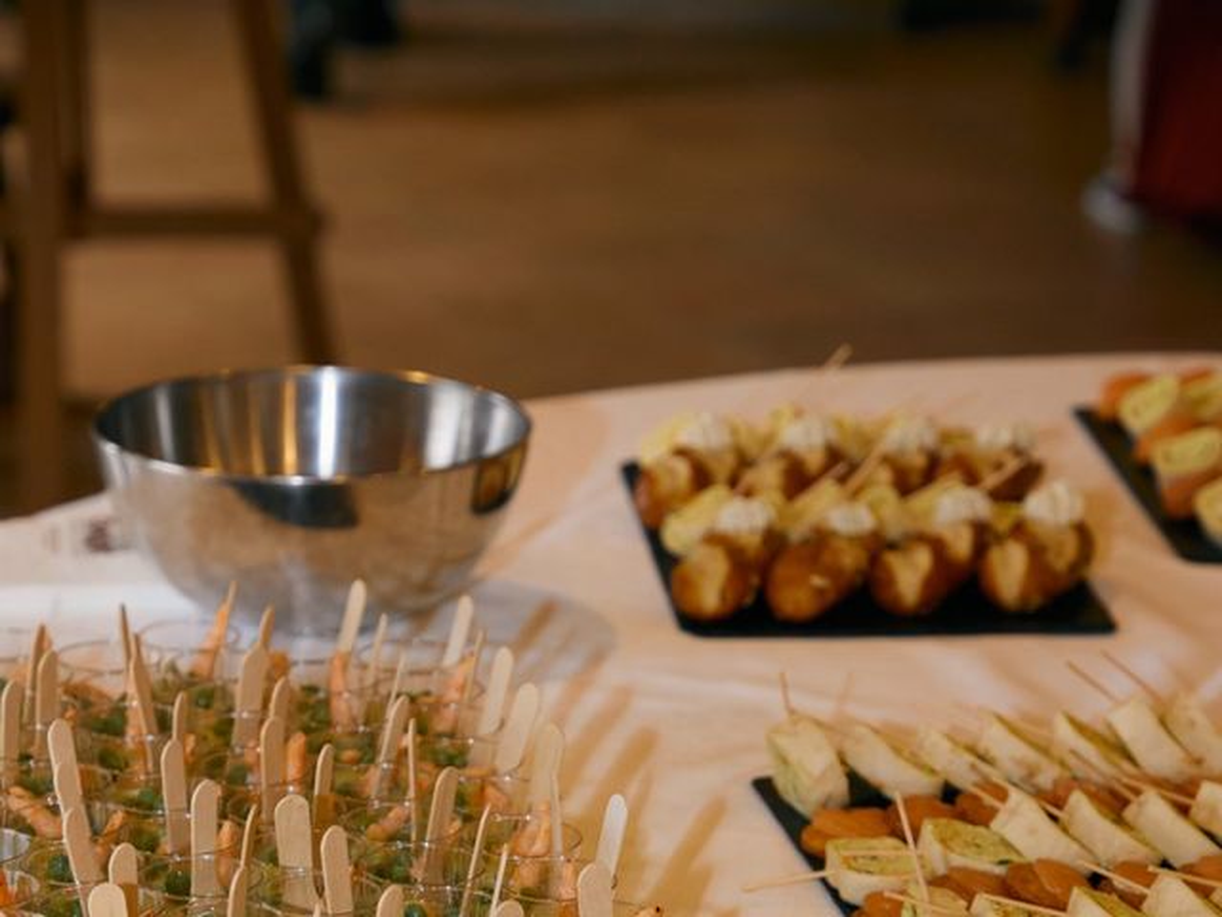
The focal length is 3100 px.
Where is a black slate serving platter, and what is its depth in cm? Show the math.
Pixel: (883, 623)
Opposite edges: (665, 585), (1112, 631)
Apparent span = sqrt((1112 - 665)**2 + (631 - 585)**2) = 449 px
Physical span ~ 27.8 cm
Depth = focal length * physical span / apparent span = 3100 * 27.8 / 449 = 191.9 cm
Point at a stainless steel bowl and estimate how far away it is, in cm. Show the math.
Pixel: (312, 486)
Opposite edges: (105, 478), (514, 486)
Apparent span = sqrt((514 - 105)**2 + (486 - 478)**2) = 409 px
Physical span ~ 24.3 cm
Depth = focal length * physical span / apparent span = 3100 * 24.3 / 409 = 184.2 cm
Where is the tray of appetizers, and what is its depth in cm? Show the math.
Pixel: (860, 530)
Opposite edges: (634, 503), (1093, 553)
Apparent span = sqrt((1093 - 634)**2 + (553 - 503)**2) = 462 px
Physical span ~ 29.1 cm
Depth = focal length * physical span / apparent span = 3100 * 29.1 / 462 = 195.3 cm
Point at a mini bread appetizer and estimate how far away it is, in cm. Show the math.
Pixel: (1039, 551)
Opposite edges: (1001, 606), (1079, 493)
Apparent span = sqrt((1079 - 1001)**2 + (606 - 493)**2) = 137 px
Physical span ~ 8.6 cm
Depth = focal length * physical span / apparent span = 3100 * 8.6 / 137 = 194.6 cm
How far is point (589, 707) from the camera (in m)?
1.780
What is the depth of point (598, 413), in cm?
224.7
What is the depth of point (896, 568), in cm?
190.8
